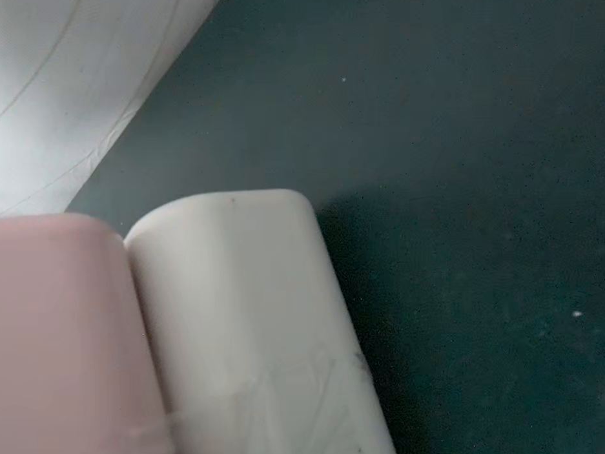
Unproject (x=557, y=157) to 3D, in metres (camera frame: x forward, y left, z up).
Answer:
(0.128, -0.064, 0.016)

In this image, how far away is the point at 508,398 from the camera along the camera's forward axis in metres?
0.133

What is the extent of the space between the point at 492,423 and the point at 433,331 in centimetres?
2.9

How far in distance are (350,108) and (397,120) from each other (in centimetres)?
2.1

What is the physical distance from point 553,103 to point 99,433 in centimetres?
13.9

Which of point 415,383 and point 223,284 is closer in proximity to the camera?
point 223,284

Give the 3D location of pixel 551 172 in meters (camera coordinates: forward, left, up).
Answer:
(0.128, -0.063, 0.012)

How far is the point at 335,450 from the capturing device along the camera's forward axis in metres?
0.126

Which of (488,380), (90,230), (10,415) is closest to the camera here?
(10,415)

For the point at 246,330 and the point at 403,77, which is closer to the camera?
the point at 246,330

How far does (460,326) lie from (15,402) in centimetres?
12.7

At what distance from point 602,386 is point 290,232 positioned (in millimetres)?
90

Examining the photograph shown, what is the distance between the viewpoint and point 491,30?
136 mm

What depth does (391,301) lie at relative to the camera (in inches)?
6.34

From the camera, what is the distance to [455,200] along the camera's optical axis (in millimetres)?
146

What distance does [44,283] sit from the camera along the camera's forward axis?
10.3cm

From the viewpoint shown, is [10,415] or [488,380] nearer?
[10,415]

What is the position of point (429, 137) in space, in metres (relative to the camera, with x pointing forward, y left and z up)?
(0.151, -0.039, 0.026)

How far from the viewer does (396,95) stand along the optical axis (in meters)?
0.159

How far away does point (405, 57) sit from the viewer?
0.156 m

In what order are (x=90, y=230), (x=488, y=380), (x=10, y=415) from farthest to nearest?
(x=488, y=380), (x=90, y=230), (x=10, y=415)

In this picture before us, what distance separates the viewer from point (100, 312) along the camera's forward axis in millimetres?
109

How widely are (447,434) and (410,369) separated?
0.021m
